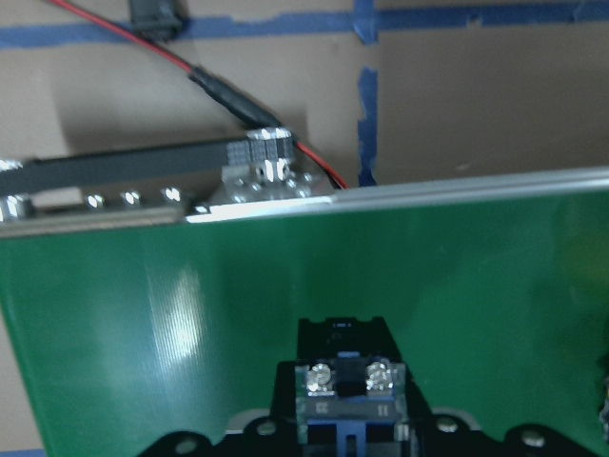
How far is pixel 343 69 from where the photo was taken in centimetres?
21.7

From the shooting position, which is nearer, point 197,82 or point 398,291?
point 398,291

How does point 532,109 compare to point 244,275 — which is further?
point 532,109

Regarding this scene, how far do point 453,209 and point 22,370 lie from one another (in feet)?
0.594

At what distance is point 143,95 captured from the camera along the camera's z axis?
0.215 m

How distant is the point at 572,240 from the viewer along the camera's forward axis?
17.3 cm

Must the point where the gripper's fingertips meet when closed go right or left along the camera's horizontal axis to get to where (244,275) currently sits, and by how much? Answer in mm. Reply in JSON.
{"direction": "left", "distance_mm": 36}

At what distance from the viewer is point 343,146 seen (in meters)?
0.228

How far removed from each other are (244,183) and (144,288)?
0.185ft

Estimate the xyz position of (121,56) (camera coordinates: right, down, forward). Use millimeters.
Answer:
(-88, -82, 209)

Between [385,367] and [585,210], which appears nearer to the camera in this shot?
[385,367]

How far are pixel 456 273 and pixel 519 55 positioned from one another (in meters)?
0.124

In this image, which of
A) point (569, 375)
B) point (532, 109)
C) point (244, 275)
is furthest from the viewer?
point (532, 109)

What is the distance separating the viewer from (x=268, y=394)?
185mm

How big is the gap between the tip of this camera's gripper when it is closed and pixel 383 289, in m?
0.040

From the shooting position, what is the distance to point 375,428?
0.372 feet

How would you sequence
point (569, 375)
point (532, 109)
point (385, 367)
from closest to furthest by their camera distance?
point (385, 367) → point (569, 375) → point (532, 109)

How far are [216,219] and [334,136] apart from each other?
0.092 m

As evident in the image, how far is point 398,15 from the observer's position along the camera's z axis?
8.30 inches

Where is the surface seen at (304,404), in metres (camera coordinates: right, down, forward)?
(-0.001, 0.047, 0.121)

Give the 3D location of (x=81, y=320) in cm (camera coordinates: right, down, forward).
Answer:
(-8.7, 3.5, 17.0)

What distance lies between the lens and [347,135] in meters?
0.226

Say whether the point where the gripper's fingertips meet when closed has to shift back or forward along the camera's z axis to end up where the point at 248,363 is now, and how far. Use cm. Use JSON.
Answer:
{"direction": "forward", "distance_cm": 1.9}

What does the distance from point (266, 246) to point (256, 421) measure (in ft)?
0.215

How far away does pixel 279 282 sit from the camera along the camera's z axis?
17.0 centimetres

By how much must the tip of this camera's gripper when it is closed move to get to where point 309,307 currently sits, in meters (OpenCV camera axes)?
(-0.011, -0.027, 0.013)

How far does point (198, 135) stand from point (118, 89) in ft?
0.140
